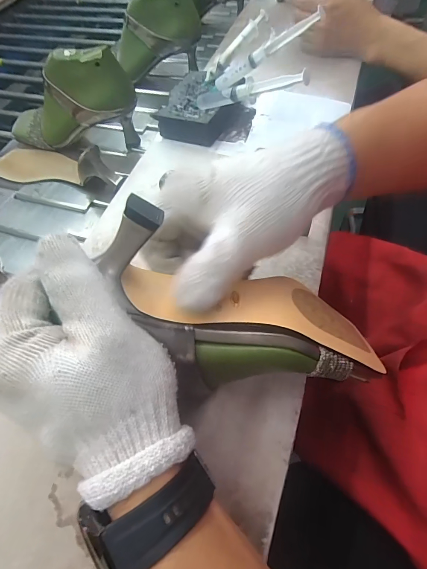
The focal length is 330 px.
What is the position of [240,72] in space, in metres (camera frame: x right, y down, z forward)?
(0.034, -0.267, 0.421)

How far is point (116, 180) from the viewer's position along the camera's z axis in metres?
0.467

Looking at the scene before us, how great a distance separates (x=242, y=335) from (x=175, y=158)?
0.309 metres

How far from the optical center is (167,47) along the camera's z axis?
0.610 meters

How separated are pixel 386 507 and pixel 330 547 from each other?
109 mm

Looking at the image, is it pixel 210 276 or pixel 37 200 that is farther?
pixel 37 200

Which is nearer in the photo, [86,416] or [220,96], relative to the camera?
[86,416]

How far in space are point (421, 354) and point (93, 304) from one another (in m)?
0.348

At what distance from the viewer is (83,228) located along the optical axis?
0.458 m

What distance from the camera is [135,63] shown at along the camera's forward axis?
0.636 m

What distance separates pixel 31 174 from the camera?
51.8 centimetres

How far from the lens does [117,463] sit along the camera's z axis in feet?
0.521

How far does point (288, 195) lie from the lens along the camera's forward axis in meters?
0.205

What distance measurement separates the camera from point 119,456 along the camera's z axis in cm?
15.9

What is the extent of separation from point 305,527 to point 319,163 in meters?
0.412

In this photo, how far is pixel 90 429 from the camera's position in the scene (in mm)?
156

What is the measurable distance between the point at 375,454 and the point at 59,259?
1.175ft

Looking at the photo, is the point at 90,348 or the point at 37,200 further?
the point at 37,200

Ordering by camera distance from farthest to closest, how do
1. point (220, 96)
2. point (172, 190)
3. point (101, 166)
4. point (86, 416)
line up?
point (101, 166) → point (220, 96) → point (172, 190) → point (86, 416)

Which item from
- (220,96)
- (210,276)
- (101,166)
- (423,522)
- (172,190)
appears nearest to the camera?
(210,276)

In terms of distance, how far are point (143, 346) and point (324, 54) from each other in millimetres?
598

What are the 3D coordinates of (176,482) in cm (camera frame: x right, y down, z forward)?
(-1.8, 9.7, 16.4)

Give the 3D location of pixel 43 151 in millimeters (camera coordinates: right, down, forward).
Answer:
(-282, -221, 556)
